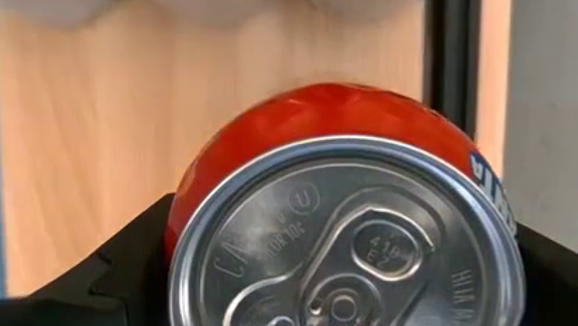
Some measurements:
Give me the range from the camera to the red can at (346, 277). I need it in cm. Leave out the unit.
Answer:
7.4
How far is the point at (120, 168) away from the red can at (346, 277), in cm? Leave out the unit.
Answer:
17.1
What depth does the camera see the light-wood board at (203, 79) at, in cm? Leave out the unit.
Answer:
21.7
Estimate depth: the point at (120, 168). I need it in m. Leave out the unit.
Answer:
0.219
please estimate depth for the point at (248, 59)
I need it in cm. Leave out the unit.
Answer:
21.4
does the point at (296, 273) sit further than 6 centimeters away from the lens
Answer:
yep
